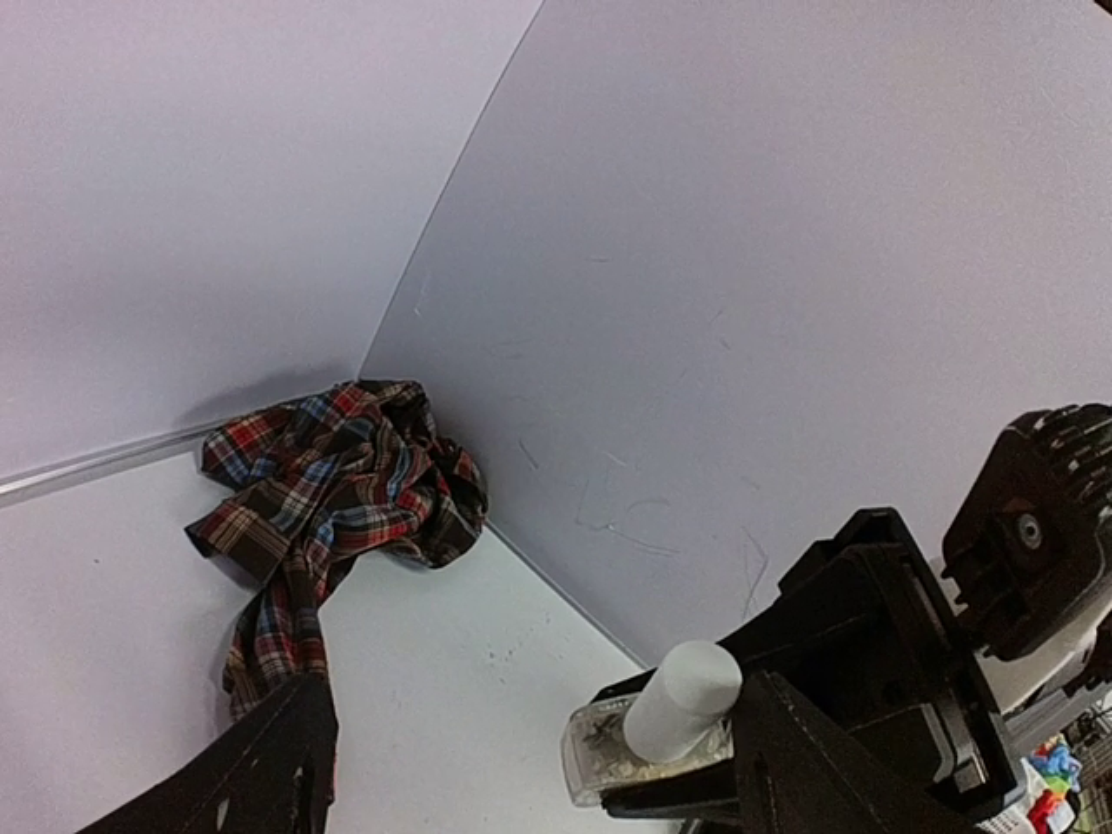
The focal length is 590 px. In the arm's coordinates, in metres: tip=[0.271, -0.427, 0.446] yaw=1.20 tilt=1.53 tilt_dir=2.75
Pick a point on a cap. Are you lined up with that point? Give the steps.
Cap: pixel (681, 701)
Spot straight below the gripper: below the picture
Error right in the picture ≈ 0.020 m
Error up in the picture ≈ 0.000 m
Picture right, in the arm's axes = (cos(yaw), sin(yaw)) = (cos(1.20), sin(1.20)) = (0.362, 0.932)
Picture up, in the arm's axes = (-sin(yaw), cos(yaw)) = (-0.932, 0.362)
Move = error right * picture right + error up * picture up = 0.020 * (0.362, 0.932) + 0.000 * (-0.932, 0.362) = (0.007, 0.019) m
Target = tip + move = (0.271, -0.427) + (0.007, 0.019) = (0.278, -0.408) m
Length of the move = sqrt(0.007^2 + 0.019^2) = 0.02025 m
Lined up (within 0.02 m)? 0.02025 >= 0.02, so no
